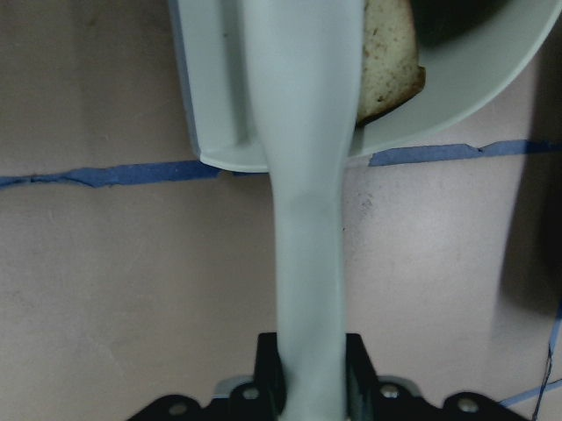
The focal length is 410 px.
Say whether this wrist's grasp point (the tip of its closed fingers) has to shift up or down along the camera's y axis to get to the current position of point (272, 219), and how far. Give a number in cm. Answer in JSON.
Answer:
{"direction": "up", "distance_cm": 5.3}

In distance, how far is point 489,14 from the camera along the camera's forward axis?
20.1cm

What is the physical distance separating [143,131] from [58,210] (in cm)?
5.4

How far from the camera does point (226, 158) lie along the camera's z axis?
198 mm

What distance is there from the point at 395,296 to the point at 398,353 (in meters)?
0.05

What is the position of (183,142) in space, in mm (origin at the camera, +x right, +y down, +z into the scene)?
(-50, -35, 202)

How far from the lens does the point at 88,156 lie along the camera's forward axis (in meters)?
0.19

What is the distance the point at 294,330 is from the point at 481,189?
8.12 inches

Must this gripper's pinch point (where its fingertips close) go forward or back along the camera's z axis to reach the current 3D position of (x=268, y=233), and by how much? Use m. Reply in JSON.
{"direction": "forward", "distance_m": 0.073}

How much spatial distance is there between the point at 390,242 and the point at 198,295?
0.13m

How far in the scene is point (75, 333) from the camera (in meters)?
0.21

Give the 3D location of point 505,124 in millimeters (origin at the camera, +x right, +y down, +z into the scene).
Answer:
(150, -59, 274)

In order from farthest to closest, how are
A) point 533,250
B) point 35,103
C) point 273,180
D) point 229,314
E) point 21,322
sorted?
1. point 533,250
2. point 229,314
3. point 21,322
4. point 35,103
5. point 273,180

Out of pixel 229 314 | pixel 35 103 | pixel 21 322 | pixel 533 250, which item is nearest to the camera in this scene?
pixel 35 103

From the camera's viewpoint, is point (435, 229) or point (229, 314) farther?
point (435, 229)

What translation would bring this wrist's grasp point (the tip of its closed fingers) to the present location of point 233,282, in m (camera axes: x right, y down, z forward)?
(-0.041, -0.017, 0.074)

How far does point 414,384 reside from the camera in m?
0.11

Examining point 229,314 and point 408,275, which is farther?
point 408,275

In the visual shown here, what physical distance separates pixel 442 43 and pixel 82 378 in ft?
0.86

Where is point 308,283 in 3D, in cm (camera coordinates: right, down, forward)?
(0.8, 2.4, 13.6)

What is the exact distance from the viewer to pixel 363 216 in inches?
9.96

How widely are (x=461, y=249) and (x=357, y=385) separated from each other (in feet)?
0.65

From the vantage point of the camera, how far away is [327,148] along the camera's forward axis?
137mm

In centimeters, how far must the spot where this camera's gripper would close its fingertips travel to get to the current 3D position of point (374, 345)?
14.4

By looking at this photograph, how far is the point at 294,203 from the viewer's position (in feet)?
0.46

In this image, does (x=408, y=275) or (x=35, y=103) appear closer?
(x=35, y=103)

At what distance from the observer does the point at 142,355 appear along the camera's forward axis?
22.8 centimetres
